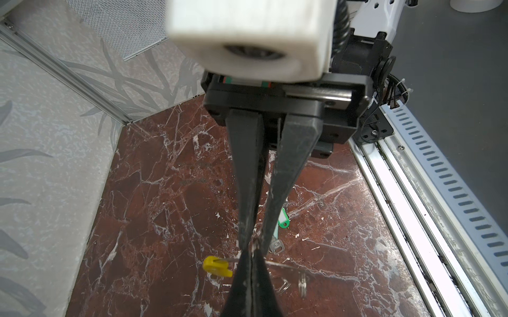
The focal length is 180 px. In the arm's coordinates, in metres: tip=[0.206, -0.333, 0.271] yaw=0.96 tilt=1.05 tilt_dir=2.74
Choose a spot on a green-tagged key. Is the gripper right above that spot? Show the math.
Green-tagged key: pixel (284, 223)
Going straight down, the gripper lands at: (303, 269)
Gap right in the picture ≈ -0.025 m
Gap up in the picture ≈ 0.071 m
Picture right, in the arm's axes = (cos(yaw), sin(yaw)) = (cos(0.96), sin(0.96)) = (0.574, 0.819)
Picture up, in the arm's axes = (-sin(yaw), cos(yaw)) = (-0.819, 0.574)
Move = gap right × picture right + gap up × picture up = -0.025 × (0.574, 0.819) + 0.071 × (-0.819, 0.574) = (-0.072, 0.020) m
Target = tip + move = (0.206, -0.333) + (-0.072, 0.020) = (0.134, -0.313) m
Distance to move = √((-0.072)² + 0.020²) = 0.075 m
Lined up (within 0.02 m)? 0.075 ≥ 0.02, so no
